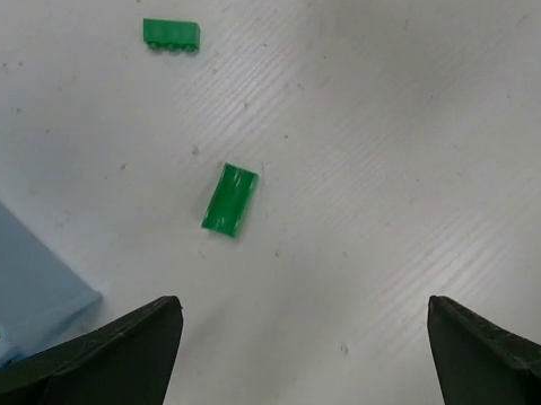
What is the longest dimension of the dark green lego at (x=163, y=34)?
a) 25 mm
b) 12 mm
a
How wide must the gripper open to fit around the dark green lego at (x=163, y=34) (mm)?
12 mm
